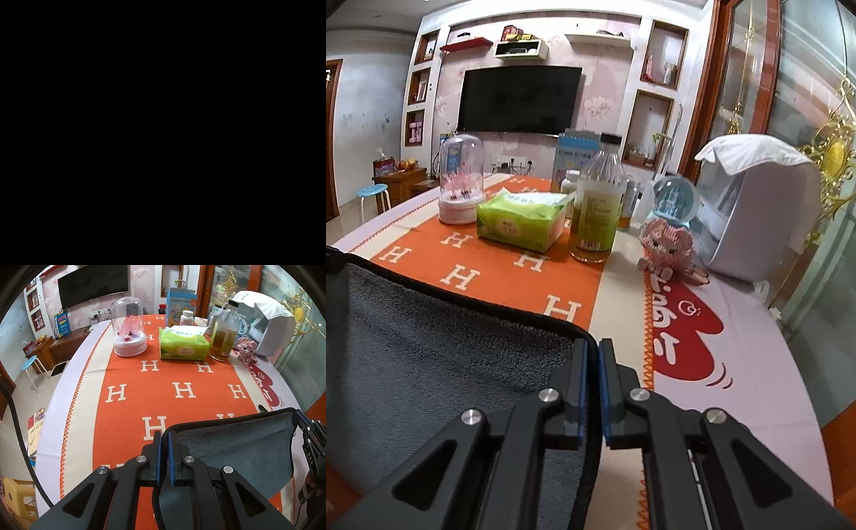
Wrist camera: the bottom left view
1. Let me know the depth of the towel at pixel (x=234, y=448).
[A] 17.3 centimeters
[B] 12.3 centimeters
[A] 17.3 centimeters
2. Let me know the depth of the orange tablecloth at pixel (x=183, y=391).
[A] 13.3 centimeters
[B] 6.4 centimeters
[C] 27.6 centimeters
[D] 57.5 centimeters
[C] 27.6 centimeters
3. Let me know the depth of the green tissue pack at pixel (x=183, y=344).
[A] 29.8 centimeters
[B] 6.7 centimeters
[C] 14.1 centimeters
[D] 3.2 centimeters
[A] 29.8 centimeters
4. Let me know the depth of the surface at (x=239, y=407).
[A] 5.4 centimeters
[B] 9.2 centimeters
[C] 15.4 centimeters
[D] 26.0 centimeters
[D] 26.0 centimeters
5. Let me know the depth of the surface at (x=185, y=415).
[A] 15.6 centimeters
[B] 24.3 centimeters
[B] 24.3 centimeters
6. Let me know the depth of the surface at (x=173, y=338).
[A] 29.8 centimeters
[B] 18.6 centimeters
[A] 29.8 centimeters
